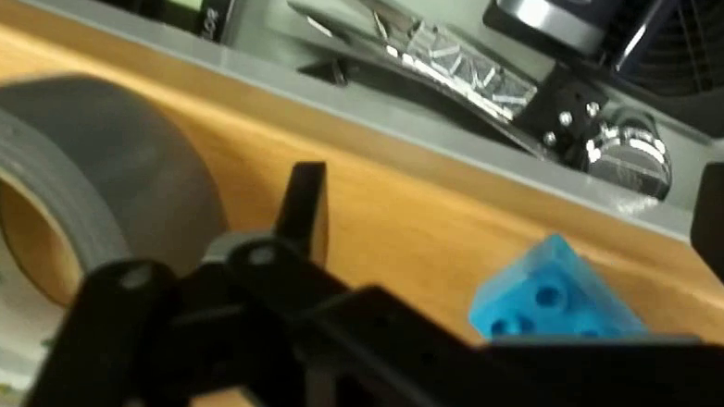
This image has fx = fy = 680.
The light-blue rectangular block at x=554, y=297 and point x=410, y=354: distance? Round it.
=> 12 cm.
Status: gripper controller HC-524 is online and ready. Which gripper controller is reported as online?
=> The controller reported as online is HC-524.
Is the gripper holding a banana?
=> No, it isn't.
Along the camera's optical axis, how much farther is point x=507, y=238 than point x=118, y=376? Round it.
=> 12 cm.
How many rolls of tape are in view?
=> There is one roll of tape.
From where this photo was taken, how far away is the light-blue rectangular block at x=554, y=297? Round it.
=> 19 cm.
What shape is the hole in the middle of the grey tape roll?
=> The hole is round.
